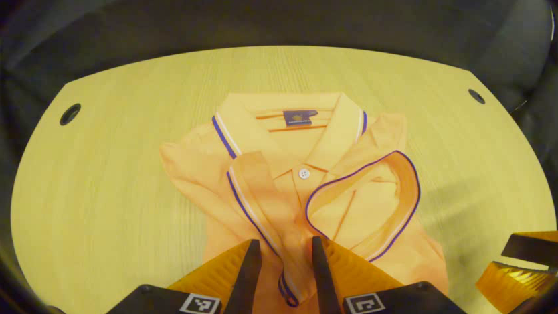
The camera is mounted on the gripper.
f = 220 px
The nearer to the camera, of the orange polo shirt at (321, 197) and the surface at (235, 150), is the orange polo shirt at (321, 197).
The camera depth at the surface at (277, 47) is 383 mm.
As the crow flies, the orange polo shirt at (321, 197) to the surface at (235, 150) is 108 mm.
The photo places the surface at (410, 74) at a depth of 355 mm.
The camera sees the surface at (140, 211) at a depth of 174 mm.
